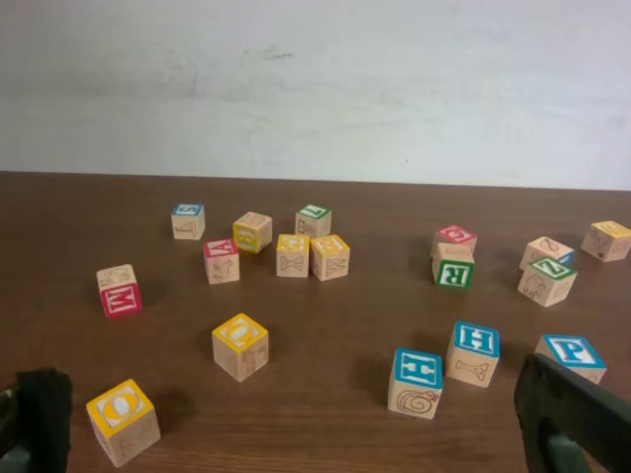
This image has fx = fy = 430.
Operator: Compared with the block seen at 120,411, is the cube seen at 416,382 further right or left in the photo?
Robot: right
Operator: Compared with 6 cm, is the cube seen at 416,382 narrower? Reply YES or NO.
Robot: YES.
